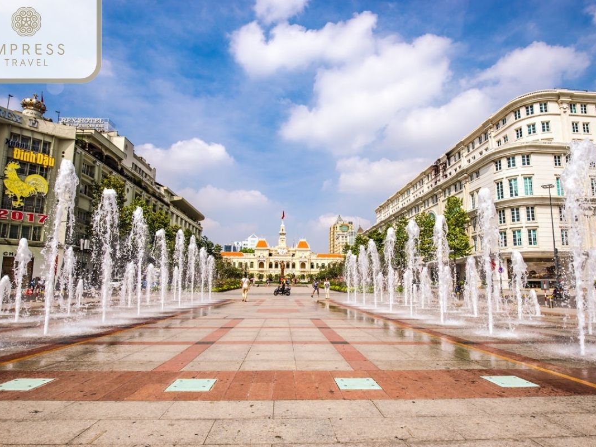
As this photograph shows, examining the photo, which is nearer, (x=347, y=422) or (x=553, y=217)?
(x=347, y=422)

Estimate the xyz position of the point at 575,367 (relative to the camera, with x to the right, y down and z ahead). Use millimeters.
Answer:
(5156, 2683, 6830)

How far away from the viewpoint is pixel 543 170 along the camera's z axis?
4551 cm

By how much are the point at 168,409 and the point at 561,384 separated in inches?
229

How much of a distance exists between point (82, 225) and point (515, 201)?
53309 millimetres

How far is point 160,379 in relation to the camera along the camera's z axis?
6038 mm

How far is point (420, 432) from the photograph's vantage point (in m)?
3.96

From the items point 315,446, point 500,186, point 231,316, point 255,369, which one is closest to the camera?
point 315,446

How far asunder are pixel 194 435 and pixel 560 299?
117 feet

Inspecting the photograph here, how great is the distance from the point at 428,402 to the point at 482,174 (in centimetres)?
5303

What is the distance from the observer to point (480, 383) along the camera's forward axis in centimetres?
581

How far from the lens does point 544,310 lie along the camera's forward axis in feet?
71.2

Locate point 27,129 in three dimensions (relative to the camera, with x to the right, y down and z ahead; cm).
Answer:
(-2962, -1028, 4087)

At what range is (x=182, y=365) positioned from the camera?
7.06 metres

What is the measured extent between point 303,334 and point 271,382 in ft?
17.7

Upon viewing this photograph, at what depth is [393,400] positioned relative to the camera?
499 cm

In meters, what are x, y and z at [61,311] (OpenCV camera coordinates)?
(-12.44, 4.63, 19.61)

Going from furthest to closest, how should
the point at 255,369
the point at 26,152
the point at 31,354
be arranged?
the point at 26,152 → the point at 31,354 → the point at 255,369

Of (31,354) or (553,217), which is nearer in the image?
(31,354)

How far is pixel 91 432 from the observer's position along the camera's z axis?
13.0ft

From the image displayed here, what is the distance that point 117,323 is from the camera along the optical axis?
1396 centimetres

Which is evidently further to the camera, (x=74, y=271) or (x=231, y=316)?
(x=74, y=271)

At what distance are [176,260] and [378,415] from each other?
160 feet
